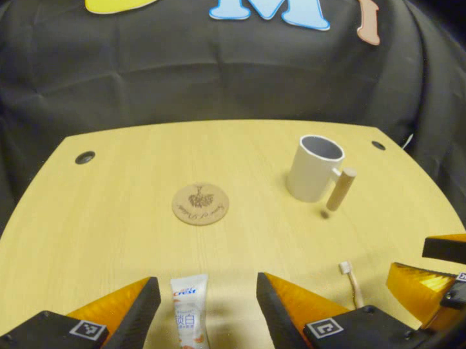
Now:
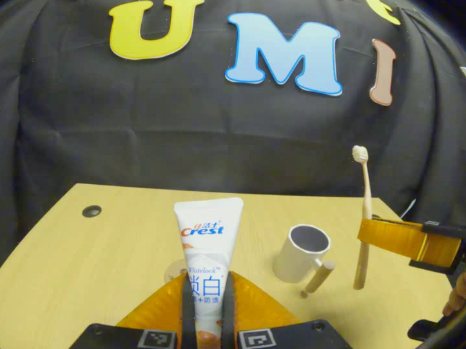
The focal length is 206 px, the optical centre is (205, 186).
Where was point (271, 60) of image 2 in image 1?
[254, 0]
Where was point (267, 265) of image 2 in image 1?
[280, 185]
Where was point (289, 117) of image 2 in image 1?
[278, 47]
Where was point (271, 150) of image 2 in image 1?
[264, 79]
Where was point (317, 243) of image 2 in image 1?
[330, 153]
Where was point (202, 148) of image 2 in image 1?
[192, 81]
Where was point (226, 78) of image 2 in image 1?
[211, 17]
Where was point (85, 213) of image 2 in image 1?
[78, 161]
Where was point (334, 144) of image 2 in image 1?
[326, 73]
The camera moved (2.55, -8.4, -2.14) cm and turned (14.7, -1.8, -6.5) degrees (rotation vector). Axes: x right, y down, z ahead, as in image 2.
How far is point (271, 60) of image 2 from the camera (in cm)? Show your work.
Same point in image 1: (254, 0)
Lens distortion: too large to triangulate
Estimated depth ≈ 55.8 cm
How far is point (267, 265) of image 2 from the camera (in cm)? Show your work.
Same point in image 1: (280, 185)
Lens distortion: too large to triangulate
Estimated depth ≈ 42.2 cm
